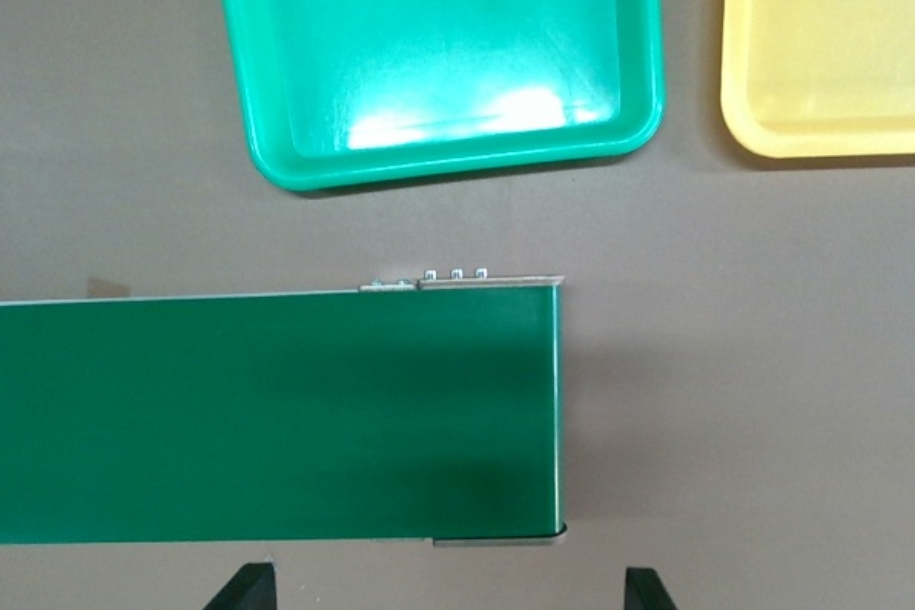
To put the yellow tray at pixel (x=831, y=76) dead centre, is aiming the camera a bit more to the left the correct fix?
No
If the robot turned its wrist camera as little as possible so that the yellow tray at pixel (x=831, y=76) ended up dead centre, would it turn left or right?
Right
